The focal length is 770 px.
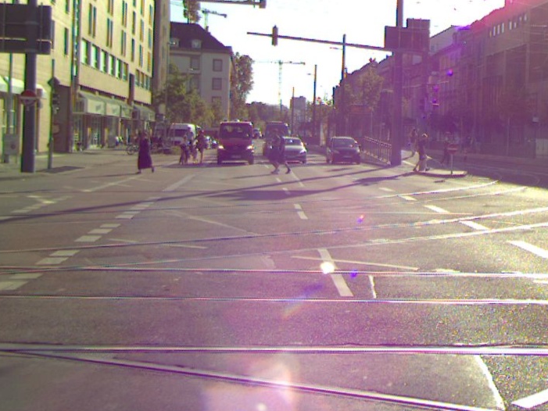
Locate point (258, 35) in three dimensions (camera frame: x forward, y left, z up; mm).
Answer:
(34628, 629, 7316)

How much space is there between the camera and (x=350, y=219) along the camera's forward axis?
14099 millimetres

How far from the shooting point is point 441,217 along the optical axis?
14.6m

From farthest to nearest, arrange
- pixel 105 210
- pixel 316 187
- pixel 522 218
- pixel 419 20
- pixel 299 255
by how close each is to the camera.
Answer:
pixel 419 20
pixel 316 187
pixel 105 210
pixel 522 218
pixel 299 255

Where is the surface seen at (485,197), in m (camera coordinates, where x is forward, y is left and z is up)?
(19.40, -5.46, 0.17)

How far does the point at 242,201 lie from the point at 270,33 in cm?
1888

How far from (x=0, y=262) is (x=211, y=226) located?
3918 millimetres

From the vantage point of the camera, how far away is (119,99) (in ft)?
265

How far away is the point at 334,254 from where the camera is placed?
9.98 metres

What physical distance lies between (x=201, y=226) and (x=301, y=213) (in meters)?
2.70

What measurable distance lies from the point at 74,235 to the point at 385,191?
11.3m

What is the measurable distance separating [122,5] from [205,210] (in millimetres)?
66367

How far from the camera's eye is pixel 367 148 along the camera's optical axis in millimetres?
47924

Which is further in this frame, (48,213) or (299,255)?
(48,213)

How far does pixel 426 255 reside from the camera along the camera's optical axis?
10055 millimetres

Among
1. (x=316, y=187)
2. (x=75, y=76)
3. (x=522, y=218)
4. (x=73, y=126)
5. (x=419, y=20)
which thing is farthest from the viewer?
(x=73, y=126)

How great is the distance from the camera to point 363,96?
183 ft

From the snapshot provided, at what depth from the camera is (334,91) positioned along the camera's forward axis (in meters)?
69.1

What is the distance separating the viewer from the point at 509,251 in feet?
33.8

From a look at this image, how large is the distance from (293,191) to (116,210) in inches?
266

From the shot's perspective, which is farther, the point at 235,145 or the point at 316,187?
the point at 235,145

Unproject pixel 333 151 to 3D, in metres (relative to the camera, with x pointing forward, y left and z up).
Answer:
(44.10, -3.46, 2.98)

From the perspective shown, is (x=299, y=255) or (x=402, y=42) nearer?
(x=299, y=255)
